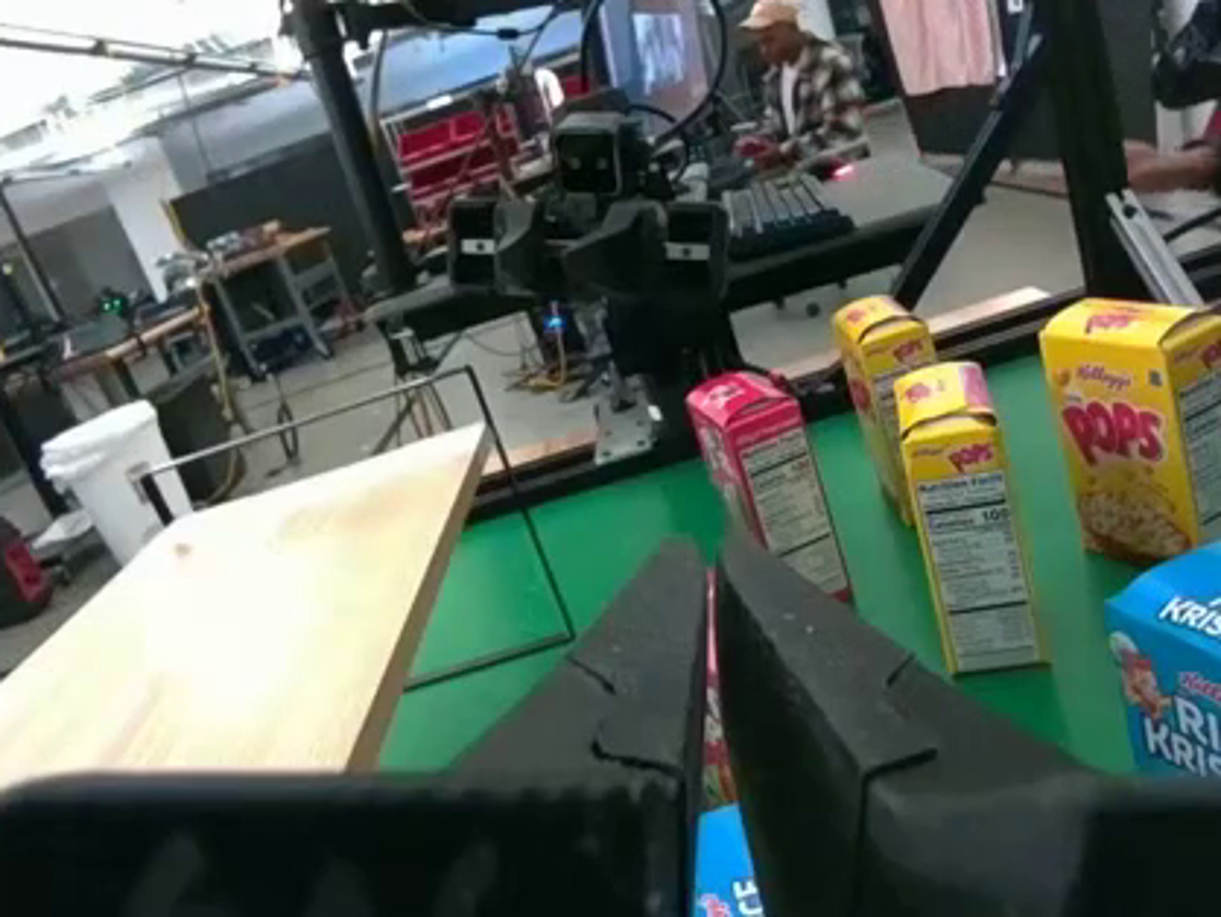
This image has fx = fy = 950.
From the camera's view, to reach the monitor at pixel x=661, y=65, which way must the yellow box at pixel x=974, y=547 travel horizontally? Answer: left
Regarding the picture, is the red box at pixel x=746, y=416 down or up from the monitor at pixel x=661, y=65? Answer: down
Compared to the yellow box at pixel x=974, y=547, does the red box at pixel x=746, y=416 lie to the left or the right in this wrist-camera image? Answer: left
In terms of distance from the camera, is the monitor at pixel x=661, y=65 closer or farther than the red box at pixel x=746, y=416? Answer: farther
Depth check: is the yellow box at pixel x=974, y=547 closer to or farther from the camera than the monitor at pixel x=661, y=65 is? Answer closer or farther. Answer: closer
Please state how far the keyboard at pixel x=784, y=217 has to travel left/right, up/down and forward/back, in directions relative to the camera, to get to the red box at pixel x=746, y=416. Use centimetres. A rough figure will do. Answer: left 15 cm, down 25 cm, back 75 cm
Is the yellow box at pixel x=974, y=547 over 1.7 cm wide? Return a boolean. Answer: true
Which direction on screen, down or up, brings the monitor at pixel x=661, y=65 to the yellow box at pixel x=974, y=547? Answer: down
